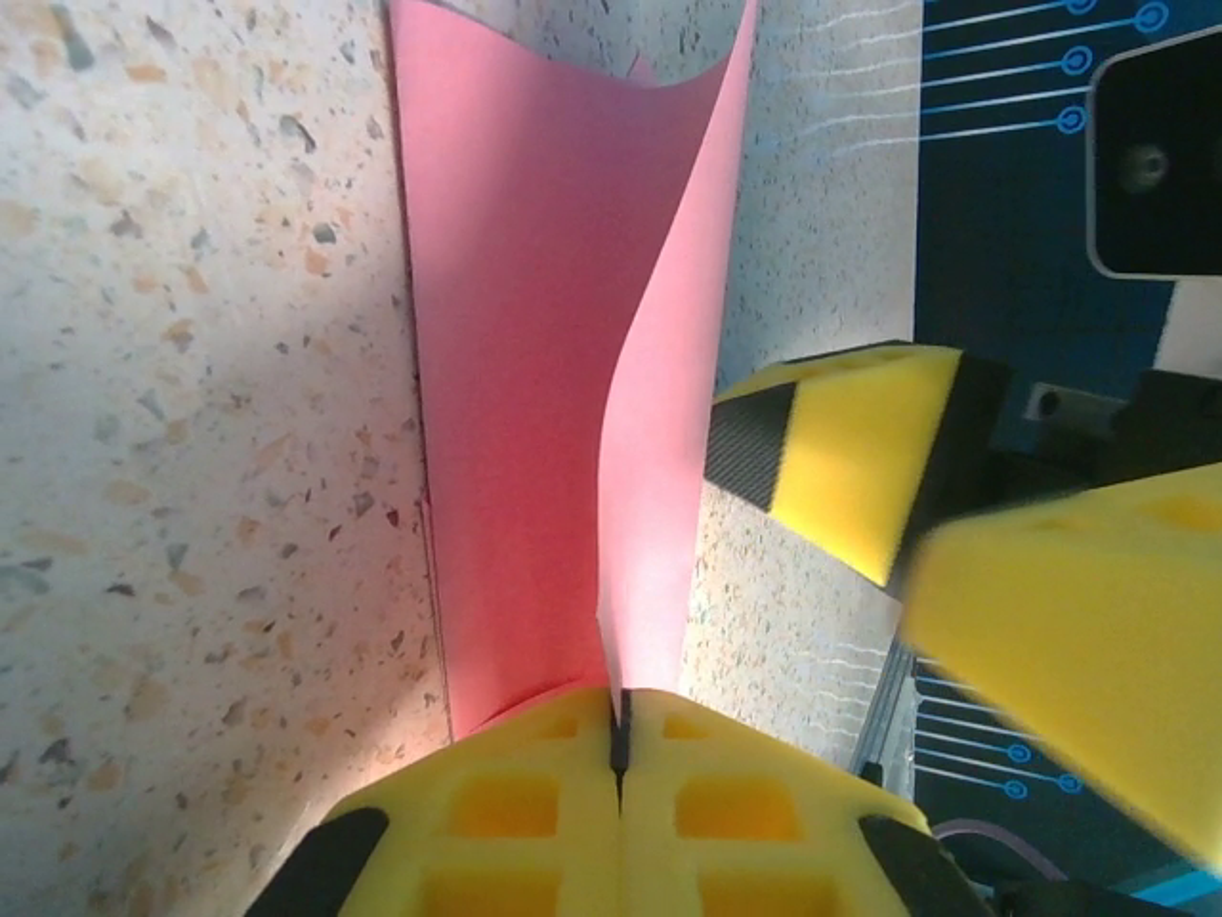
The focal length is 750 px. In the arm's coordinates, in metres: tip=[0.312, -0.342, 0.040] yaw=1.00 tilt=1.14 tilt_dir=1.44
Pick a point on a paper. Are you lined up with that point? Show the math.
Paper: pixel (569, 191)
Spot straight below the gripper: (446, 689)
Error right in the picture ≈ 0.021 m
Error up in the picture ≈ 0.074 m
Picture right, in the arm's axes = (cos(yaw), sin(yaw)) = (cos(1.00), sin(1.00)) = (0.540, 0.841)
Picture up, in the arm's axes = (-sin(yaw), cos(yaw)) = (-0.841, 0.540)
Move = error right · picture right + error up · picture up = 0.021 · (0.540, 0.841) + 0.074 · (-0.841, 0.540) = (-0.051, 0.058) m
Target = tip + move = (0.312, -0.342) + (-0.051, 0.058) = (0.261, -0.284) m
Distance to move = √((-0.051)² + 0.058²) = 0.077 m
Lined up (within 0.02 m)? 0.077 ≥ 0.02, so no
